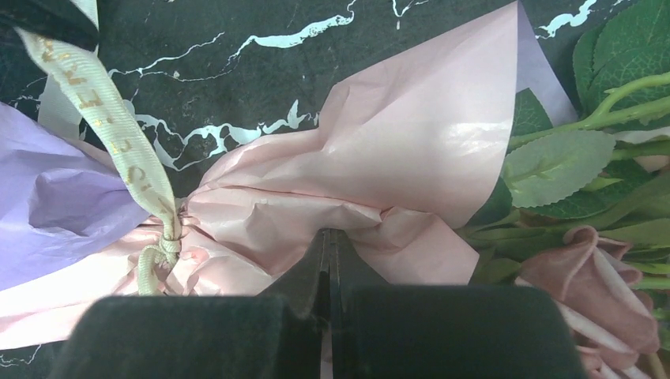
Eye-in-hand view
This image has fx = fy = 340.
- real distance pixel (29,220) to pixel (20,94): 11.4 cm
- measured depth of pixel (20,94): 18.3 cm
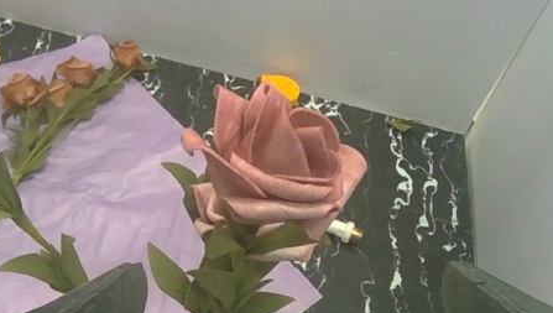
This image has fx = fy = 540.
- real distance pixel (339,77) to pixel (192,83): 22.3 cm
- measured depth of pixel (301,46): 80.3 cm
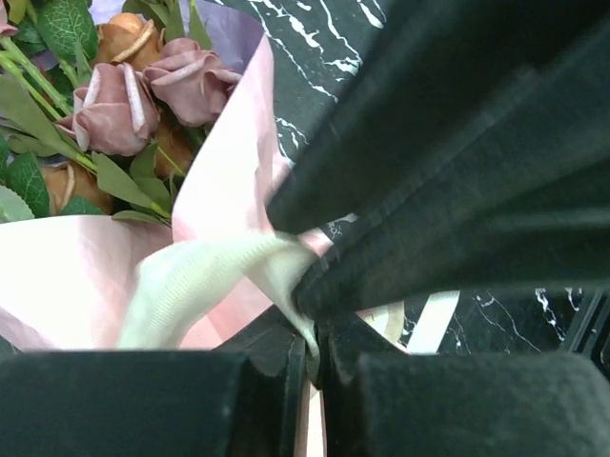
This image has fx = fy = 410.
- real distance pixel (228,178) to pixel (227,149): 1.3 cm
- measured depth of pixel (418,218): 6.2 cm
